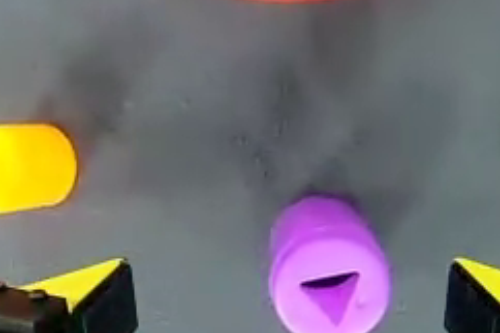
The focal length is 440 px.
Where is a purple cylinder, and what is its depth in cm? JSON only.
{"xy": [327, 282], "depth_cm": 10.2}
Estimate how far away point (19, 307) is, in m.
0.07
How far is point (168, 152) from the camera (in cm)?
15.3
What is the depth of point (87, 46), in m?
0.15
